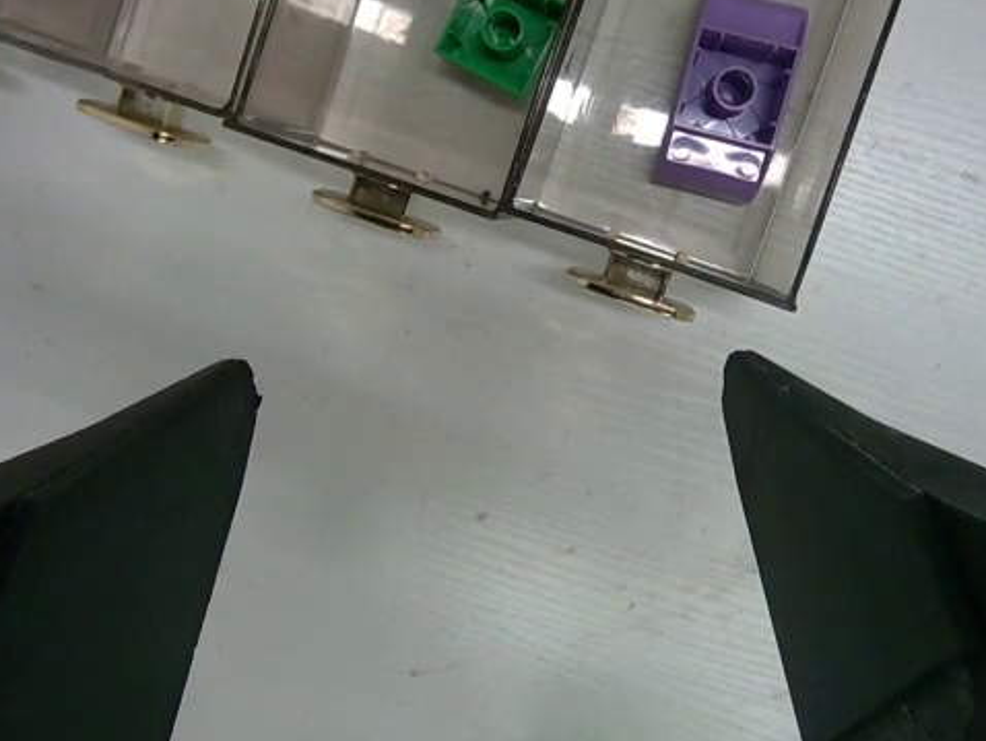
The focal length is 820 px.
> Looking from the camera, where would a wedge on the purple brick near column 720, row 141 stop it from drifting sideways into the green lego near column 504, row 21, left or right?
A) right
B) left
B)
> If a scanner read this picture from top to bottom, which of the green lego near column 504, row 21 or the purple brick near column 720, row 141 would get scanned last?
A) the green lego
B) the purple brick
B)
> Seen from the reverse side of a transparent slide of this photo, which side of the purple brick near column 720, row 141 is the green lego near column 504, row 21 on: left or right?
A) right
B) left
A)
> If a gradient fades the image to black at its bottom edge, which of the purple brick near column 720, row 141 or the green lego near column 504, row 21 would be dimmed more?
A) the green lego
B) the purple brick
B)
